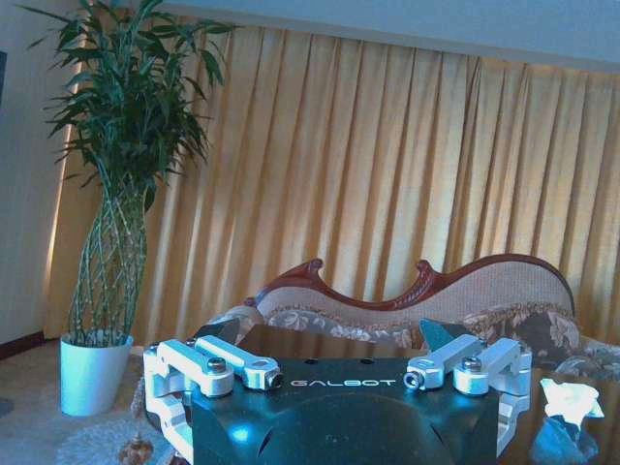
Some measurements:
how far the surface at (497, 38) from the surface at (557, 101)
A rough figure will do. 0.7 m
How far does the surface at (557, 101) lie from the point of view of this shot? A rough figure will do. 2.5 m
How far is the surface at (497, 38) from me, looking through this camera? A rough figure will do. 2.2 m
